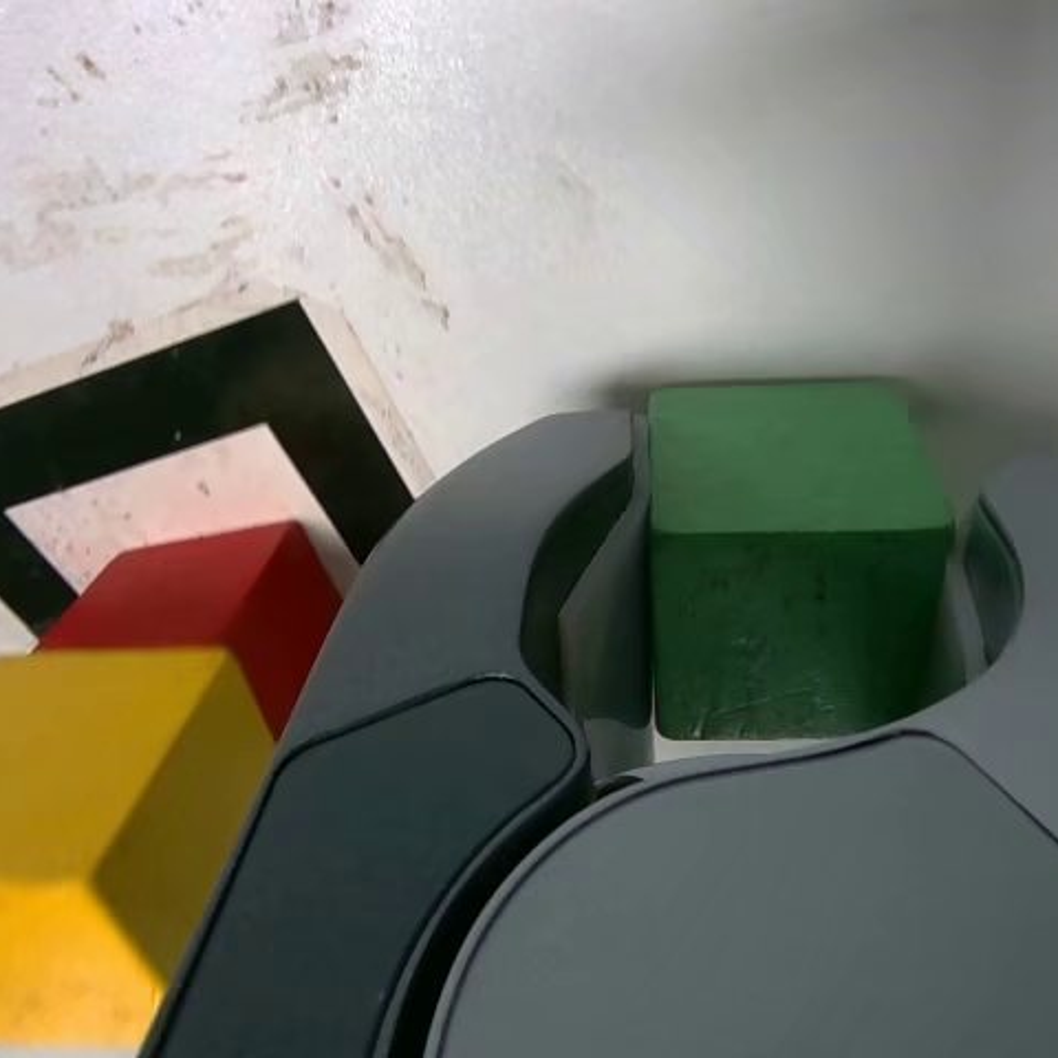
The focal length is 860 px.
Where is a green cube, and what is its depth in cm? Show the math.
Location: (794, 556)
Edge pixels: (650, 564), (949, 556)
Size in the image = √((949 - 650)² + (564 - 556)²) = 299 px
Physical size ≈ 3.5 cm
Distance from the camera = focal length · physical size / size in the image = 860 · 3.5 / 299 = 10.1 cm
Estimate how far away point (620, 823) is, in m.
0.062
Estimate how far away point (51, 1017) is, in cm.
12.0
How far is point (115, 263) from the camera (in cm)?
13.7
